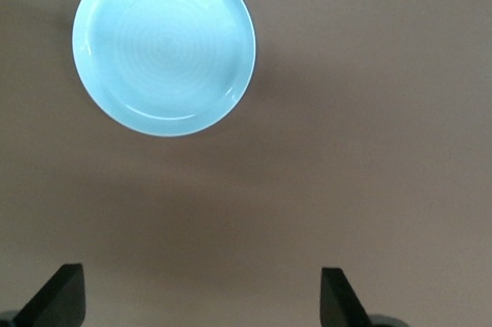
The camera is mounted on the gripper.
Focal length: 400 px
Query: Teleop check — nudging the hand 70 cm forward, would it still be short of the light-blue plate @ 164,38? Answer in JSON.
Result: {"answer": false}
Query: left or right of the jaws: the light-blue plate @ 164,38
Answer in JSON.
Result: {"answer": "left"}
